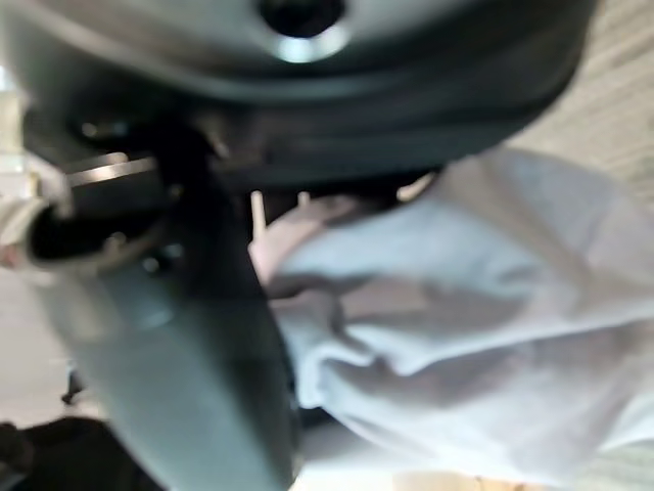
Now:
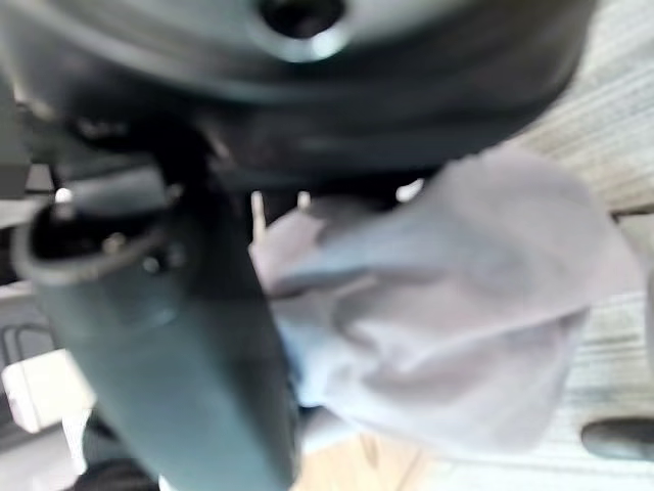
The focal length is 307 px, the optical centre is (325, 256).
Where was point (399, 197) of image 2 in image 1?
moved
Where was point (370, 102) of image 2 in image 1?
on the gripper
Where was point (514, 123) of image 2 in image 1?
on the gripper
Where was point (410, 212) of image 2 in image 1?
moved
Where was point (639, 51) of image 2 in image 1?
out of view
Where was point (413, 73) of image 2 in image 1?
on the gripper
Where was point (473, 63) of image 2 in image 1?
on the gripper
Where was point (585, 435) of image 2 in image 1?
out of view
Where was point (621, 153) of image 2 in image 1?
out of view
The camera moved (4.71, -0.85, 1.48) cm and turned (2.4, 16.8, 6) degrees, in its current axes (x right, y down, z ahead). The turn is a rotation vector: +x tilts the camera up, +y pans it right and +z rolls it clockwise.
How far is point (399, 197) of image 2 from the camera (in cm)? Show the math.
Same point in image 1: it moved, so can't triangulate
Estimated depth ~ 9.5 cm
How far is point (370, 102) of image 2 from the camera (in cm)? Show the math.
Same point in image 1: it moves with the camera, so can't triangulate
Estimated depth ~ 5.0 cm
